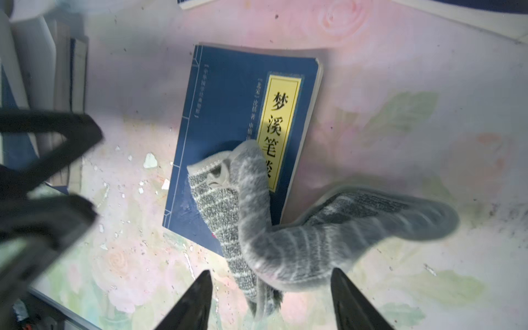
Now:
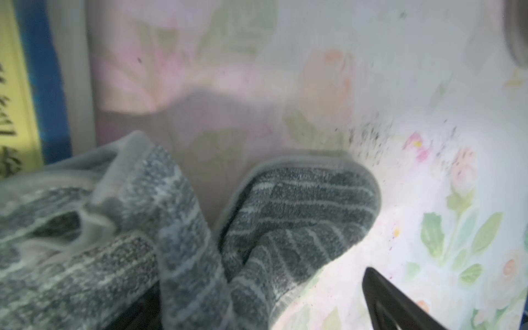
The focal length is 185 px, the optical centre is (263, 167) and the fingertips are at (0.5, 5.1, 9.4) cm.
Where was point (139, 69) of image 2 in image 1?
[329, 132]
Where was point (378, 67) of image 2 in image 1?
out of view
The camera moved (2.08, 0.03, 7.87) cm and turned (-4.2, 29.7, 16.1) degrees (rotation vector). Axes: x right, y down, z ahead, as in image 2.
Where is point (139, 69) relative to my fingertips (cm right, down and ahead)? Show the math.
Match in image 1: (329, 132)
Lens distortion: small
Corrected for the turn = (329, 132) rotated by (4.2, -29.7, -16.1) degrees = (218, 116)
Disparity in x = 218 - 139 = 79 px
Pixels from centre = 218 - 263 = -45 px
Depth = (focal length · move right - pixels from centre · move ahead) / disparity = (185 · 2.08 - (-45) · 7.87) / 79 = (384.8 - (-354.15)) / 79 = 738.95 / 79 = 9.4 cm
Right of the camera ≈ -6.3 cm
Down from the camera ≈ -4.6 cm
Offset = (right, down, depth) - fingertips = (-6.3, -4.6, 9.4) - (0.5, 5.1, 9.4) = (-6.8, -9.7, 0.0) cm
Between the fingers? no
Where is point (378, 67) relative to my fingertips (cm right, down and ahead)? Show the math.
Match in image 1: out of view, so can't triangulate
Depth by eye ≈ 13.1 cm
Right of the camera ≈ 8.2 cm
Down from the camera ≈ -6.6 cm
Offset = (right, down, depth) - fingertips = (8.2, -6.6, 13.1) - (0.5, 5.1, 9.4) = (7.7, -11.7, 3.7) cm
Between the fingers? no
